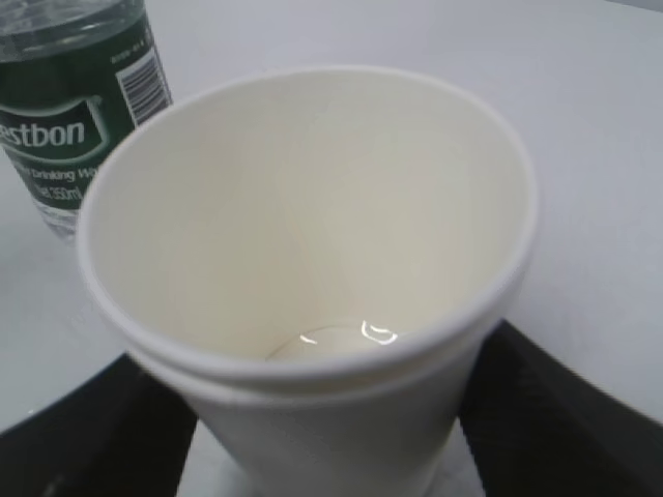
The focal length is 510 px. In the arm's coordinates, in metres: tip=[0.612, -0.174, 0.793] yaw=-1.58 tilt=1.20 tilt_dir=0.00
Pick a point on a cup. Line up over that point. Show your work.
Cup: pixel (312, 207)
Going straight down, the gripper lands at: (330, 401)
Offset right in the picture ~ -0.003 m
Offset up in the picture ~ 0.022 m
Picture right, in the arm's axes = (cos(yaw), sin(yaw)) = (cos(-1.58), sin(-1.58)) = (-0.009, -1.000)
Picture up, in the arm's axes = (-sin(yaw), cos(yaw)) = (1.000, -0.009)
Move = offset right * picture right + offset up * picture up = -0.003 * (-0.009, -1.000) + 0.022 * (1.000, -0.009) = (0.022, 0.003) m
New position = tip + move = (0.612, -0.174) + (0.022, 0.003) = (0.634, -0.171) m
Length of the move = sqrt(0.022**2 + 0.003**2) = 0.022 m
Lined up to begin with (within 0.02 m)? 0.022 >= 0.02, so no
